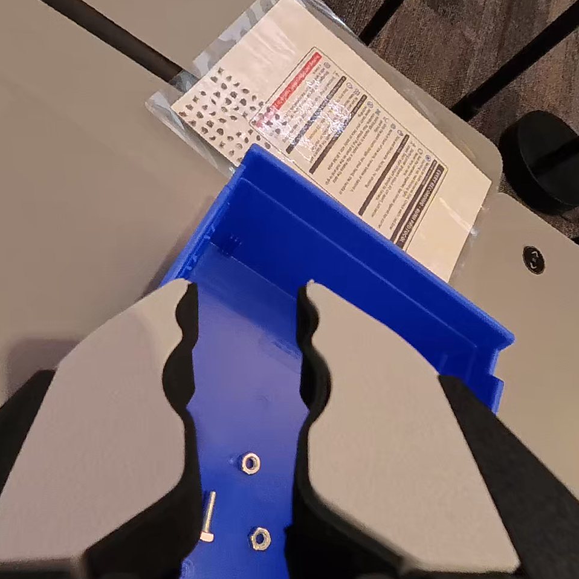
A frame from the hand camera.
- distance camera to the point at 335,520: 6.6 cm.
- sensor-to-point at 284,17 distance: 48.0 cm.
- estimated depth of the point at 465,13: 199.7 cm.
